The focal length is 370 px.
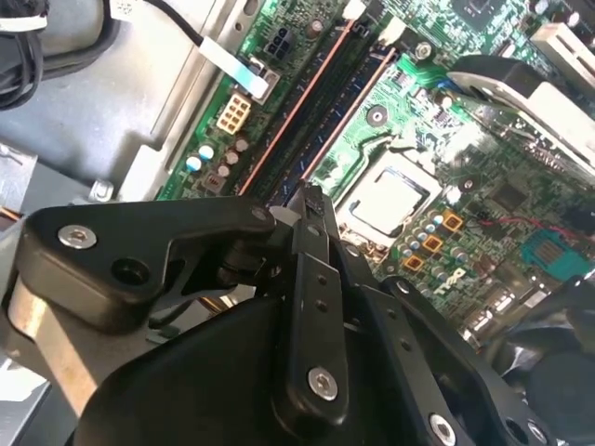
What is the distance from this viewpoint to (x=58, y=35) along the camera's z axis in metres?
0.189

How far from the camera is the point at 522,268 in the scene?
0.838ft

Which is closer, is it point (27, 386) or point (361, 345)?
point (361, 345)

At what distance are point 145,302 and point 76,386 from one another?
1.7cm

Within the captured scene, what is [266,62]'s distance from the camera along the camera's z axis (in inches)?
7.28

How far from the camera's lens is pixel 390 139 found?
0.685 ft

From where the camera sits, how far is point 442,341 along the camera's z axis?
0.097 metres

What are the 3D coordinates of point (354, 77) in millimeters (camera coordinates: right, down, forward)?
(28, -71, 179)

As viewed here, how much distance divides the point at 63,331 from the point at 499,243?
10.31 inches

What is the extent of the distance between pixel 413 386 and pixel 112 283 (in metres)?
0.058

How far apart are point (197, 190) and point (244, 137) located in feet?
0.154

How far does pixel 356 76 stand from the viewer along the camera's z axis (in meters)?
0.177

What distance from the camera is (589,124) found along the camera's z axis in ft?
0.467

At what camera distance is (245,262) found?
10.7 cm

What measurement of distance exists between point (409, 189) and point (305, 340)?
171 mm

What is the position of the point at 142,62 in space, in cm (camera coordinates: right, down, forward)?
(-8.4, -8.7, 19.9)

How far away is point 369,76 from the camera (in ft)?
0.540

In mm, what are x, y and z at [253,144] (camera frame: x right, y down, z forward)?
(-23, -42, 198)

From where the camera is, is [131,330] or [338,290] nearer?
[131,330]

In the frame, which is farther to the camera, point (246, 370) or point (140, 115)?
point (140, 115)

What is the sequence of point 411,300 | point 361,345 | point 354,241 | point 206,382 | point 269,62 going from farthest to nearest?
point 354,241
point 269,62
point 411,300
point 361,345
point 206,382

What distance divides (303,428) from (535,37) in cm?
21.6

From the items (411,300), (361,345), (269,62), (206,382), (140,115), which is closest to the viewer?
(206,382)
